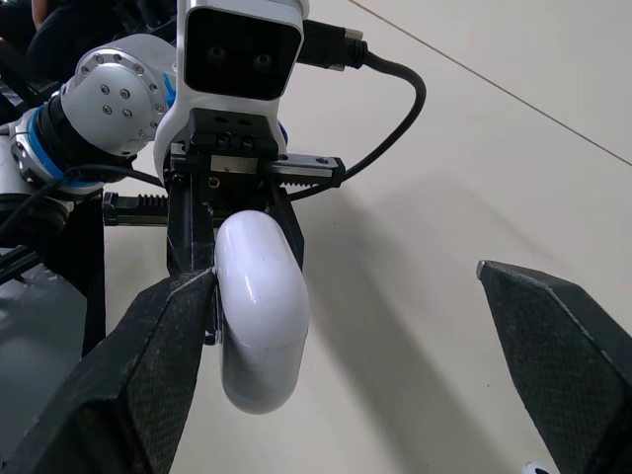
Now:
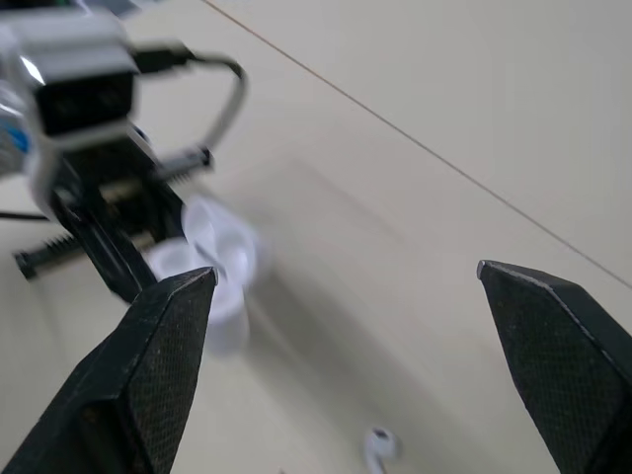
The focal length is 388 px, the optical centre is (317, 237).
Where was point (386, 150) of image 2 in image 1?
[550, 151]
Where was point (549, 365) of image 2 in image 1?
on the gripper
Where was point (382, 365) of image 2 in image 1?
hidden
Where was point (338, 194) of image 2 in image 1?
[489, 196]
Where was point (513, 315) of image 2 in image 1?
on the gripper
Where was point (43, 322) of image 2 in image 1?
hidden
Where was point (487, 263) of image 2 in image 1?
on the gripper
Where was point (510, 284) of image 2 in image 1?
on the gripper
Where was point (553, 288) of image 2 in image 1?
on the gripper
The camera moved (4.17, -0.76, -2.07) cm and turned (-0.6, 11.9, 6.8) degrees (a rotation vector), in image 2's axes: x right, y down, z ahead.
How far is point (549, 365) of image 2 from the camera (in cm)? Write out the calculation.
In image 1: it moves with the camera, so can't triangulate
Depth by eye ≈ 7.2 cm
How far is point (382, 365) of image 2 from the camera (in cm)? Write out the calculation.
In image 1: hidden, so can't triangulate
Depth by eye ≈ 22.5 cm
